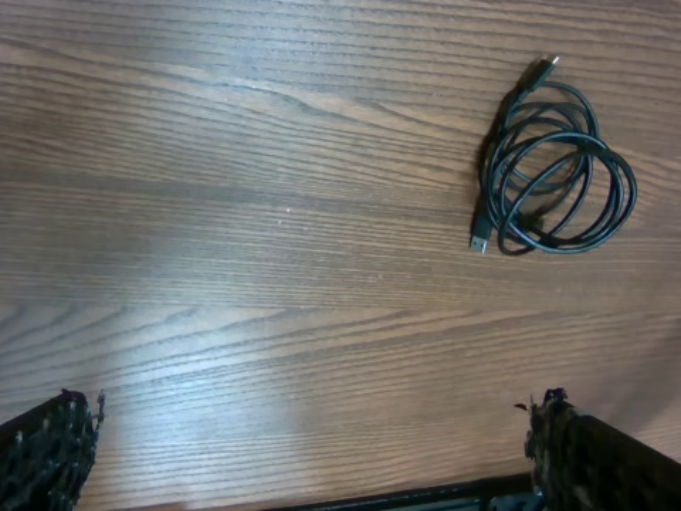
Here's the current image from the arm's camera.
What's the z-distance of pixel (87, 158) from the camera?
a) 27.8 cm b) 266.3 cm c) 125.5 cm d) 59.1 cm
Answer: a
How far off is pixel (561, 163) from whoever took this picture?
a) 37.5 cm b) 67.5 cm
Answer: a
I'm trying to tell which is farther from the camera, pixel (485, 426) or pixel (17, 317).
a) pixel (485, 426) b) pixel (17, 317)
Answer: a
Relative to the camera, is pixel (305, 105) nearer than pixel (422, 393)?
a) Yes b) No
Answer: a
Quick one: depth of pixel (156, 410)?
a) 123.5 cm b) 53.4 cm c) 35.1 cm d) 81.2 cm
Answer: c
